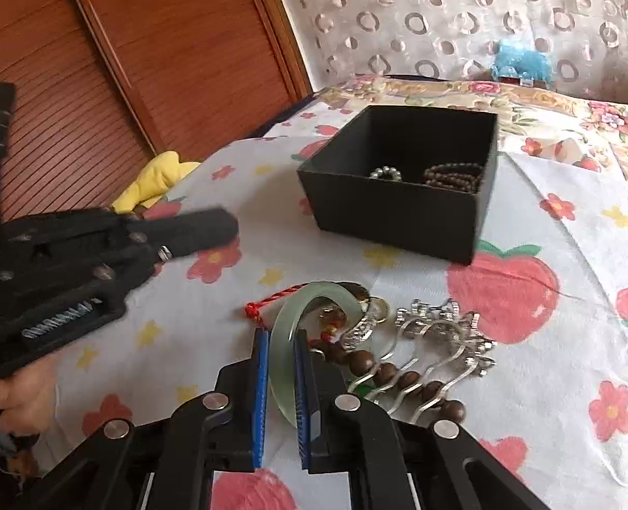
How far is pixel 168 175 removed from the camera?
0.604 metres

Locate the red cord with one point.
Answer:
(277,301)

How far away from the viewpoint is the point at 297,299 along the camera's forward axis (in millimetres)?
134

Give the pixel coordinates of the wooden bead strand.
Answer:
(391, 373)

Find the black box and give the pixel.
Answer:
(407,187)

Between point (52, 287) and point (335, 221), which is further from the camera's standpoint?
point (335, 221)

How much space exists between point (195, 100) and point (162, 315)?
90.7 centimetres

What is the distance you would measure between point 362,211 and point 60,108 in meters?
0.852

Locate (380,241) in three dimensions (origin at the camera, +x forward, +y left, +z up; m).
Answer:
(0.226, -0.047, 0.010)

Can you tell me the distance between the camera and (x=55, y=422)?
0.172 m

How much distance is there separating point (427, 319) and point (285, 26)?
2305mm

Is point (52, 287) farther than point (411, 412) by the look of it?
No

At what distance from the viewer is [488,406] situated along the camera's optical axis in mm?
129

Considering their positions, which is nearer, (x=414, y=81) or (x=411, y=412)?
(x=411, y=412)

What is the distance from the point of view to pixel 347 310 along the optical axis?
157mm

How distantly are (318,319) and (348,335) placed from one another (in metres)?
0.018

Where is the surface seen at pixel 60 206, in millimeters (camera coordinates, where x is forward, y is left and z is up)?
(644, 665, 136)

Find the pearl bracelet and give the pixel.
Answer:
[386, 172]

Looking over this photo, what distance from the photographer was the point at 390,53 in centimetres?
172.8

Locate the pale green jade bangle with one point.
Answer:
(290, 326)

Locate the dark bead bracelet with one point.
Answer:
(456, 175)

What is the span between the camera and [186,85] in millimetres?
861

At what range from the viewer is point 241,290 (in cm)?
23.3
